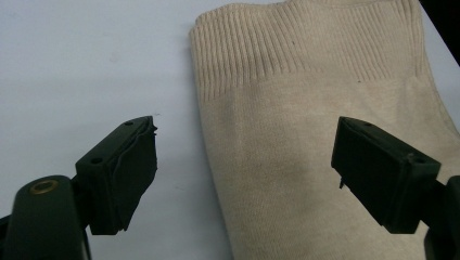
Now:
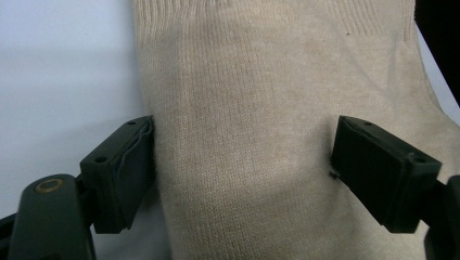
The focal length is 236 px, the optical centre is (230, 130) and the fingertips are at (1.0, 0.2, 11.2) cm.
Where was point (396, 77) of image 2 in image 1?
[409, 108]
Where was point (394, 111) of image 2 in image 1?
[406, 137]
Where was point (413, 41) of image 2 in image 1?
[425, 75]
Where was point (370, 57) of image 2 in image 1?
[379, 99]
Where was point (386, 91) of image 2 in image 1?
[395, 124]
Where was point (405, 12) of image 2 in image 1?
[414, 53]
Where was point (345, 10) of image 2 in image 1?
[357, 61]
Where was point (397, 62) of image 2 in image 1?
[409, 95]
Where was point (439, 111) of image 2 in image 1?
[454, 135]
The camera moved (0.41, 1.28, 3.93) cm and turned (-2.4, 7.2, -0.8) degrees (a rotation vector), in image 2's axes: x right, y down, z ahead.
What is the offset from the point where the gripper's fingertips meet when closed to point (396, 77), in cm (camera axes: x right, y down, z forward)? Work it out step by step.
Same point in image 1: (409, 108)
Lens distortion: small
Corrected for the turn = (409, 108) rotated by (2.4, -7.2, 0.8) degrees = (367, 102)
Parallax in x = 367 - 396 = -29 px
Pixels from centre = 367 - 230 = 137 px
Depth = (focal length * move right - pixels from centre * move ahead) / parallax = (236 * 0.41 - 137 * 3.93) / (-29) = (96.76 - 538.41) / (-29) = -441.65 / (-29) = 15.2 cm
Right of the camera = (x - centre x) * depth / focal length = (396 - 230) * 15.2 / 236 = 10.7 cm
Down from the camera = (y - centre y) * depth / focal length = (77 - 130) * 15.2 / 236 = -3.4 cm
From the fingertips = (right, down, depth) - fingertips = (10.7, -3.4, 15.2) - (1.0, 0.2, 11.2) = (9.7, -3.6, 4.0) cm
If I closed now, would that point be between the fingertips? no
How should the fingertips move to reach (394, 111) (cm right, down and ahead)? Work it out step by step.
Same point in image 1: (406, 137)
Lens distortion: small
Corrected for the turn = (406, 137) rotated by (2.4, -7.2, 0.8) degrees = (363, 129)
Parallax in x = 363 - 394 = -31 px
Pixels from centre = 363 - 230 = 133 px
Depth = (focal length * move right - pixels from centre * move ahead) / parallax = (236 * 0.41 - 133 * 3.93) / (-31) = (96.76 - 522.69) / (-31) = -425.93 / (-31) = 13.7 cm
Right of the camera = (x - centre x) * depth / focal length = (394 - 230) * 13.7 / 236 = 9.5 cm
Down from the camera = (y - centre y) * depth / focal length = (111 - 130) * 13.7 / 236 = -1.1 cm
From the fingertips = (right, down, depth) - fingertips = (9.5, -1.1, 13.7) - (1.0, 0.2, 11.2) = (8.5, -1.3, 2.5) cm
If I closed now, would that point be between the fingertips? no
